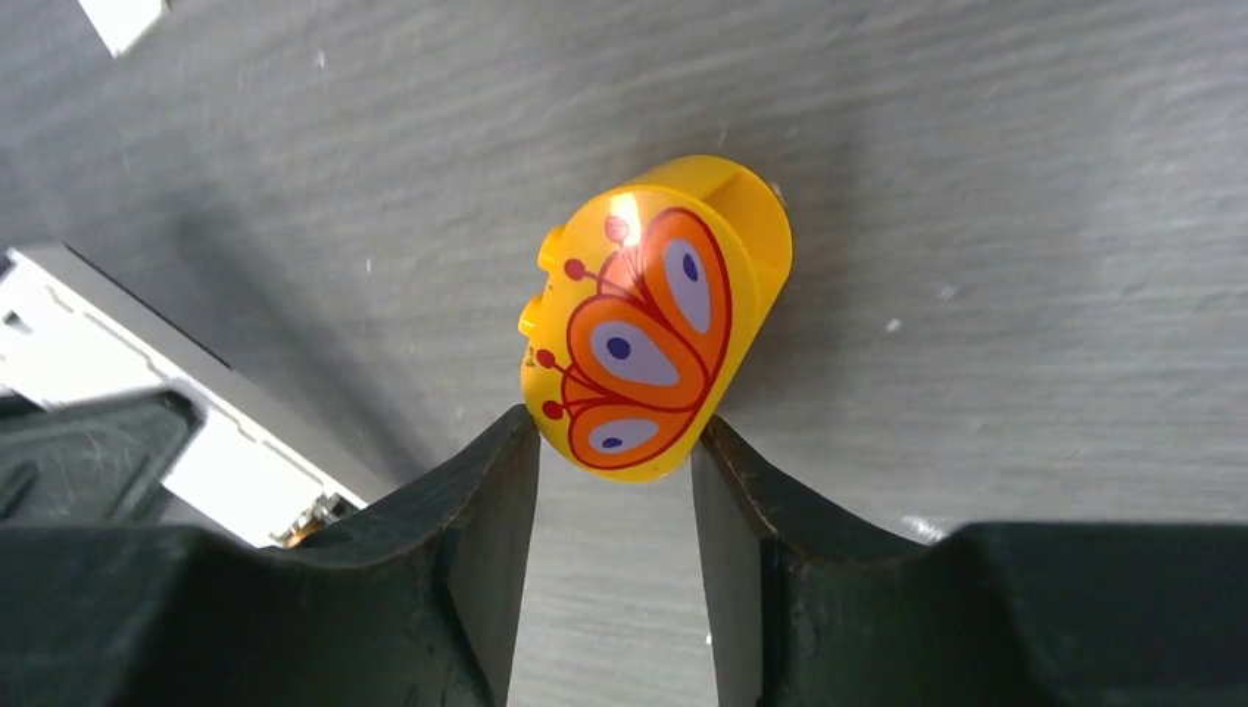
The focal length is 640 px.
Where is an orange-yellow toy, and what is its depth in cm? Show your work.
Location: (664, 261)
Opposite edges: (540, 250), (742, 360)
Span in pixels = √((742 - 540)² + (360 - 250)²) = 230 px
True span ≈ 4.2 cm
Distance = focal length × true span / span in pixels = 640 × 4.2 / 230 = 11.7 cm
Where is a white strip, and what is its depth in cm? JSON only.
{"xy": [118, 36], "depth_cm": 17.8}
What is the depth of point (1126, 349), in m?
0.11
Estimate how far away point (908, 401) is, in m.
0.13
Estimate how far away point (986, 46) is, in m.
0.10
